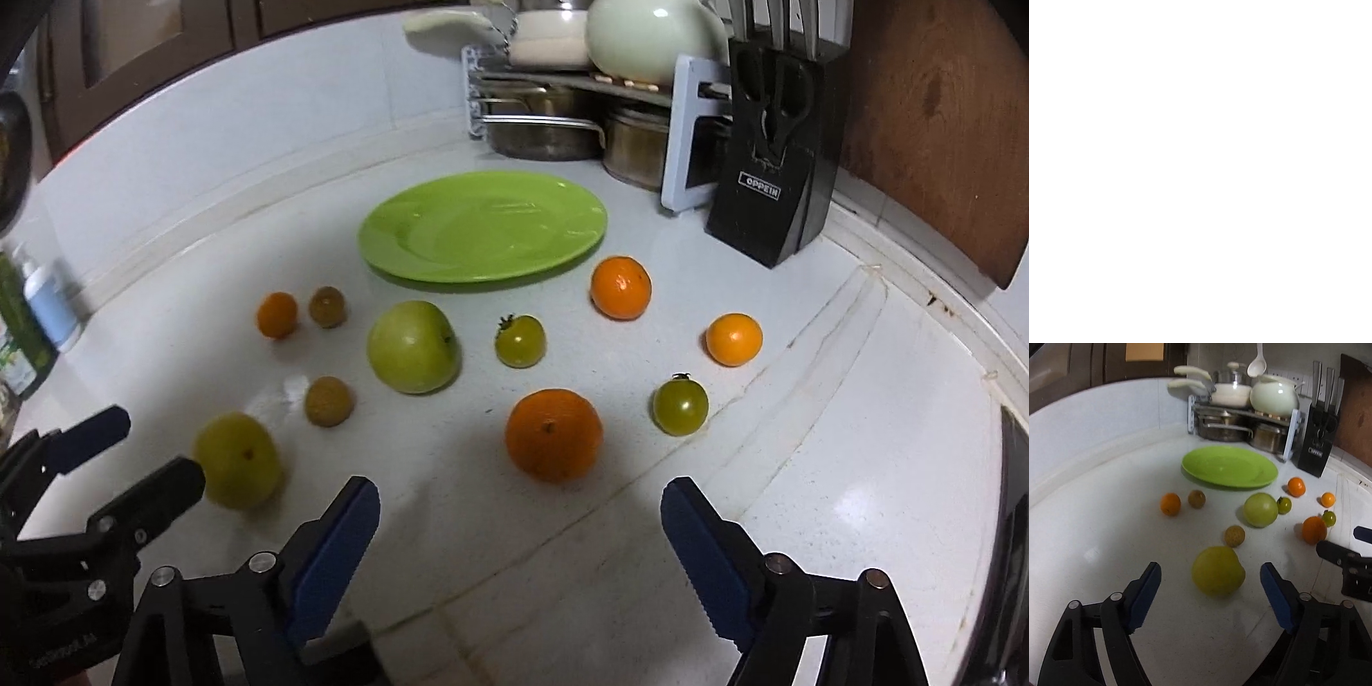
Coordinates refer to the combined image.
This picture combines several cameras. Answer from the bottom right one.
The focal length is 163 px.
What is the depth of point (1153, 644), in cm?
11.4
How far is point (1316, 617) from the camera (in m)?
0.053
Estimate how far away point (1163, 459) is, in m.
0.401
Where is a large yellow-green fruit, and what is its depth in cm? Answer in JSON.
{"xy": [1218, 571], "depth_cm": 13.3}
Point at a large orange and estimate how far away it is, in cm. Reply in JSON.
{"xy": [1314, 530], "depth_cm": 19.3}
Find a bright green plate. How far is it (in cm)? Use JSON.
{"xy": [1230, 466], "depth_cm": 36.9}
